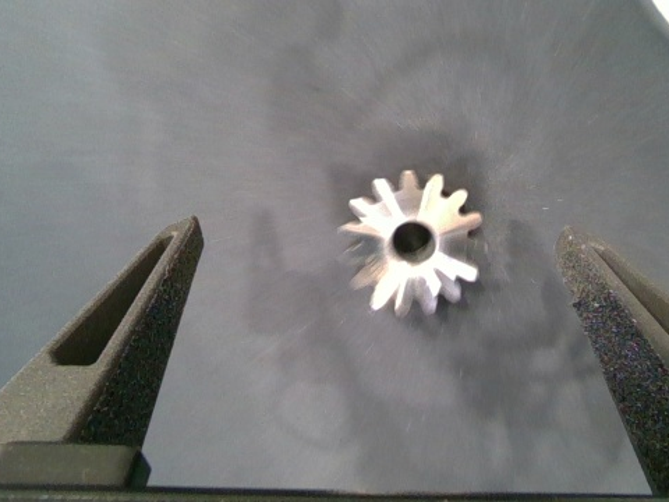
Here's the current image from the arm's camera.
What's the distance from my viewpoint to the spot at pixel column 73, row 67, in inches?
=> 7.4 in.
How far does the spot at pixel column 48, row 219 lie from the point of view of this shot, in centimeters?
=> 20.2 cm.
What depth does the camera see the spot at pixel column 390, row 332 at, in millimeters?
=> 195 mm.
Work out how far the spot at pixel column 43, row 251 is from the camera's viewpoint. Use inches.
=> 8.1 in.
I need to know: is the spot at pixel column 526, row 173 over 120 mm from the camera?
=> Yes.
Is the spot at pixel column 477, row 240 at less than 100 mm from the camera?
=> No.
